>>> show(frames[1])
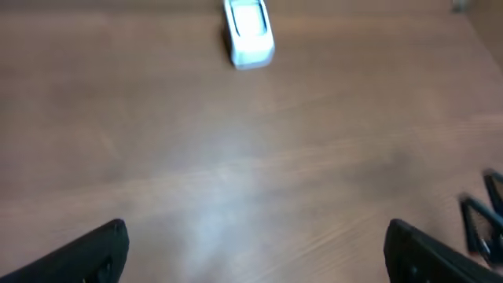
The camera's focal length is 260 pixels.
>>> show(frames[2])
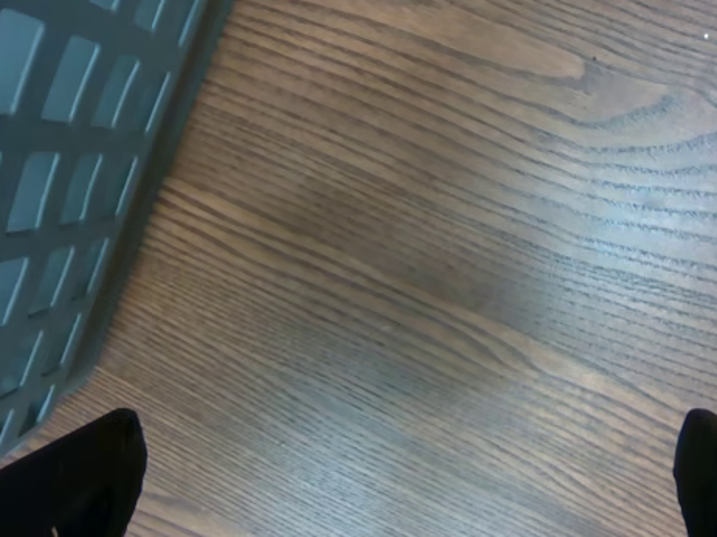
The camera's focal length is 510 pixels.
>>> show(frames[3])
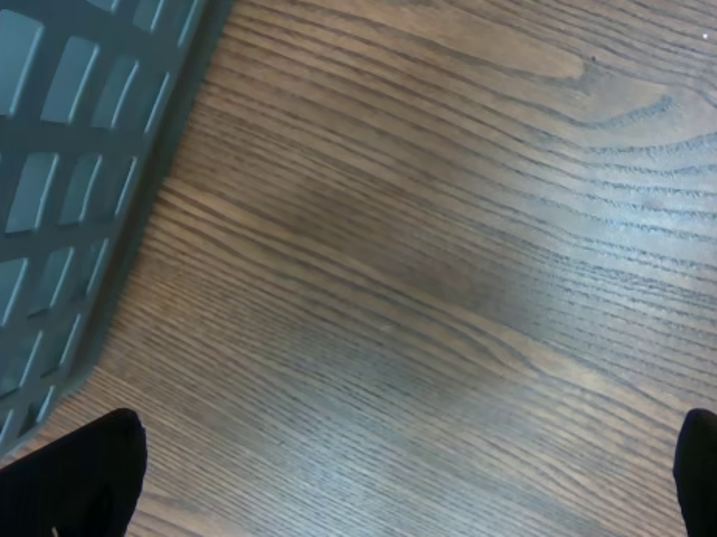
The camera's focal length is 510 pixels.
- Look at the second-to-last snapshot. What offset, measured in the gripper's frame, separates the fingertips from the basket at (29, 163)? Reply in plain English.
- Approximately 11.2 cm to the left, 3.2 cm up and 7.7 cm forward.
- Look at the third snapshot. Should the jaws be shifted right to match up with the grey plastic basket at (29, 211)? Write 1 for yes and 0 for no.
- 0
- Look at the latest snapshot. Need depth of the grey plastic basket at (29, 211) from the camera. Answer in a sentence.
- It's about 15.9 cm away.
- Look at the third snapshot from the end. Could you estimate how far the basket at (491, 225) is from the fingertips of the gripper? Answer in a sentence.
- It's 40.0 cm.
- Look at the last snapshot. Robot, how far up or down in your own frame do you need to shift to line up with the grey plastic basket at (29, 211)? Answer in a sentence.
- You need 1.6 cm up.
